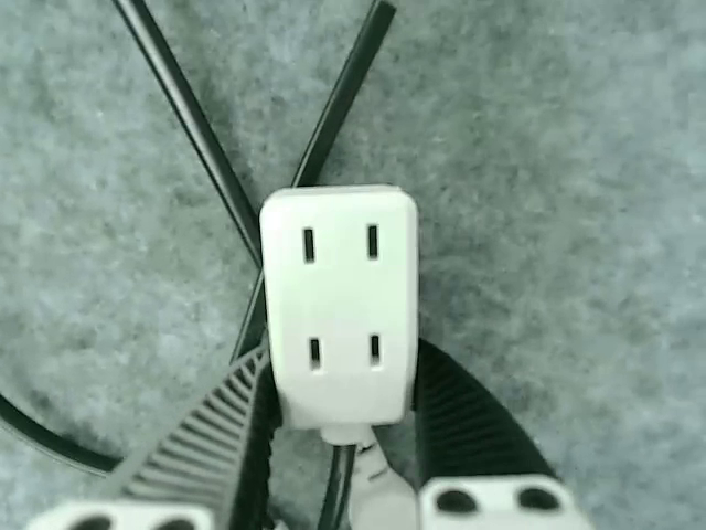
How far is the spot at column 160, row 381 to the spot at column 464, row 263, in inches? Digits only.
=> 3.0
What distance separates the spot at column 160, row 381 from the camera, in inches? Digits only.
=> 4.6
the depth at the spot at column 581, row 293, in inches? Digits only.
=> 4.6
Range to the spot at column 121, row 400, in inches? Digits only.
=> 4.6
What depth does the camera see the spot at column 524, row 207 at, in inches? Digits only.
=> 4.4
Ranking the spot at column 151, row 360 and the spot at column 456, row 470 by distance from the camera, which comes out farther?
=> spot at column 151, row 360
